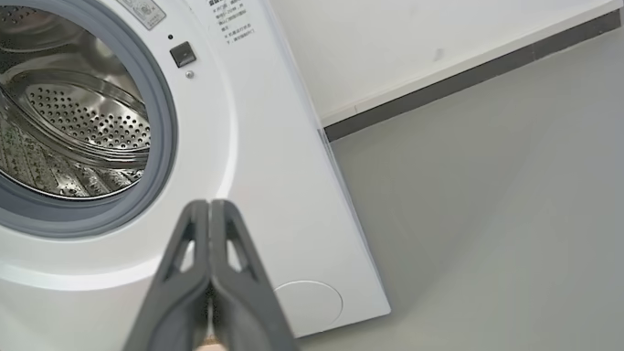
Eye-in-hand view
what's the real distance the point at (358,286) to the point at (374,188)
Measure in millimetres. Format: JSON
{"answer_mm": 372}
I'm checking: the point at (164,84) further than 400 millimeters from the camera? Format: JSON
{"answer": true}
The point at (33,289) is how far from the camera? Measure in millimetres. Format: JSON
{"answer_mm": 580}
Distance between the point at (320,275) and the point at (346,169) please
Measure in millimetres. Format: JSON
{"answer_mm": 485}
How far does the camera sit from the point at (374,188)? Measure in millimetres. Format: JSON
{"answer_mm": 991}
